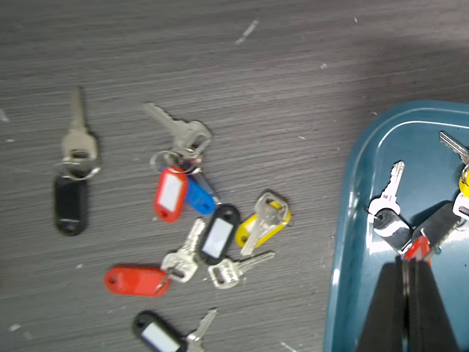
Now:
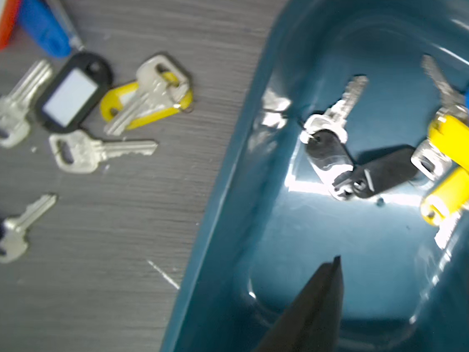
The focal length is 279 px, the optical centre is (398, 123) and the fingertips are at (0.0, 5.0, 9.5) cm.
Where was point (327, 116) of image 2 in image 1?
[383, 198]
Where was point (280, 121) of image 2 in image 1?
[354, 213]
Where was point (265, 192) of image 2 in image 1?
[353, 267]
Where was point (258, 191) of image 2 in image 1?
[350, 267]
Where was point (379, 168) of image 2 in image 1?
[430, 224]
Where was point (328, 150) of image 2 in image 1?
[389, 223]
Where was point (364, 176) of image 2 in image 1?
[421, 234]
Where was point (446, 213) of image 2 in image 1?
out of view
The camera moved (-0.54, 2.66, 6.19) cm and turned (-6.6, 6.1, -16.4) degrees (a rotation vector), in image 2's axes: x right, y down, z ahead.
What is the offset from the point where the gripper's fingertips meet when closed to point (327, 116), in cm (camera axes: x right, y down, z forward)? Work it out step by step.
Same point in image 1: (383, 198)
Lens distortion: small, but non-square pixels can throw off triangulation
Depth by eye ≈ 17.2 cm
Right of the camera = (x - centre x) · depth / focal length = (327 - 398) · 17.2 / 279 = -4.4 cm
Down from the camera = (y - centre y) · depth / focal length = (116 - 123) · 17.2 / 279 = -0.4 cm
Offset = (right, down, depth) - fingertips = (-4.4, -0.4, 17.2) - (0.0, 5.0, 9.5) = (-4.4, -5.4, 7.7) cm
Between the fingers? no
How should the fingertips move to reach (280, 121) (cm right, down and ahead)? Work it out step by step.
Same point in image 1: (354, 213)
Lens distortion: small, but non-square pixels can throw off triangulation
Depth by eye ≈ 15.0 cm
Right of the camera = (x - centre x) · depth / focal length = (280 - 398) · 15.0 / 279 = -6.3 cm
Down from the camera = (y - centre y) · depth / focal length = (121 - 123) · 15.0 / 279 = -0.1 cm
Offset = (right, down, depth) - fingertips = (-6.3, -0.1, 15.0) - (0.0, 5.0, 9.5) = (-6.3, -5.1, 5.5) cm
Between the fingers? no
